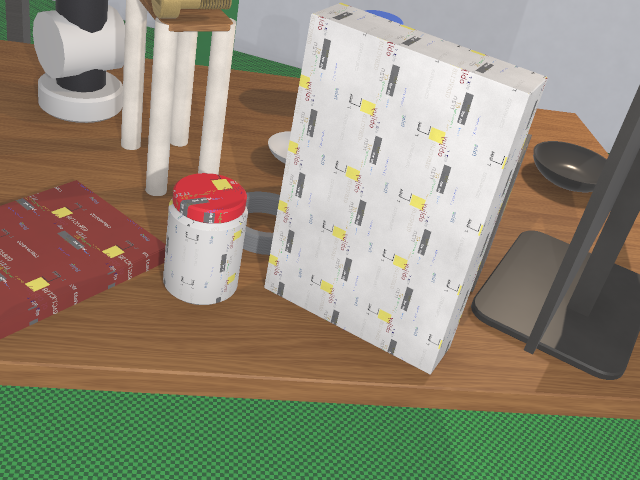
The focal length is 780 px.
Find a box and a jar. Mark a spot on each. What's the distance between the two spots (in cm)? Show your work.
Box: pixel (395, 179), depth ≈ 67.5 cm
Jar: pixel (205, 238), depth ≈ 72.1 cm
Difference in the image plane ≈ 17.9 cm
Depth difference = 72.1 − 67.5 = 4.6 cm
Total distance = √(difference in the image plane² + depth difference²) = √(17.9² + 4.6²) = 18.5 cm
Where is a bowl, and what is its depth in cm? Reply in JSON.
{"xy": [569, 165], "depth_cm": 117.3}
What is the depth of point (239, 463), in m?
1.633
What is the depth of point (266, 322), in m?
0.770
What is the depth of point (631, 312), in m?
0.878
